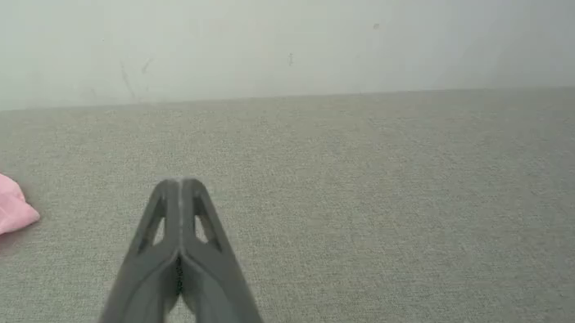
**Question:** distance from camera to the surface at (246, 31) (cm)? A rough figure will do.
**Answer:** 60 centimetres.

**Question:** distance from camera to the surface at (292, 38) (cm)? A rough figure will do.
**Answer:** 62 centimetres.

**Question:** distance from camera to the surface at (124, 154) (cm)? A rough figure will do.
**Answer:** 37 centimetres.

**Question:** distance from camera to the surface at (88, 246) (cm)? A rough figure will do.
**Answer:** 27 centimetres.

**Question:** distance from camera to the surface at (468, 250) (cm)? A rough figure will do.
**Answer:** 31 centimetres.

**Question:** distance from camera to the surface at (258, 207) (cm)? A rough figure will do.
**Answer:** 32 centimetres.

